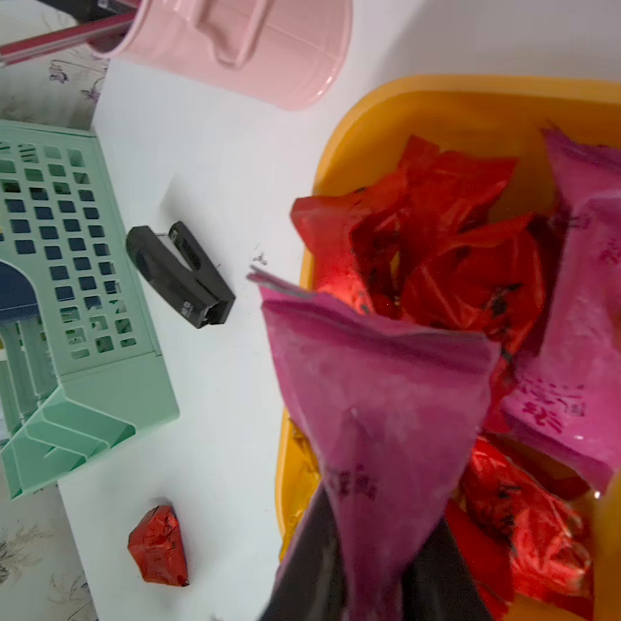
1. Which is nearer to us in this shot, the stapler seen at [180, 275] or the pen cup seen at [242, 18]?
The pen cup
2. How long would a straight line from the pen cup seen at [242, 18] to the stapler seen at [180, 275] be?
196 millimeters
